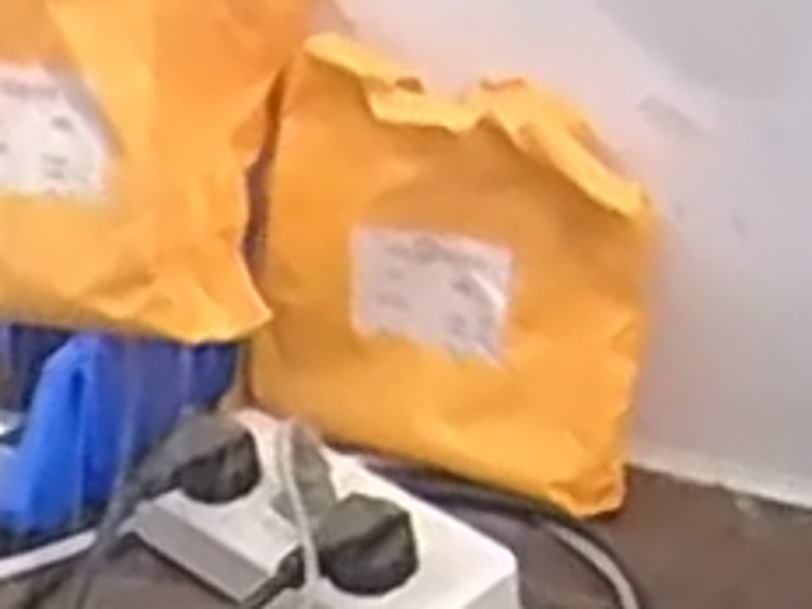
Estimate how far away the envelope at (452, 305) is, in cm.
88.0
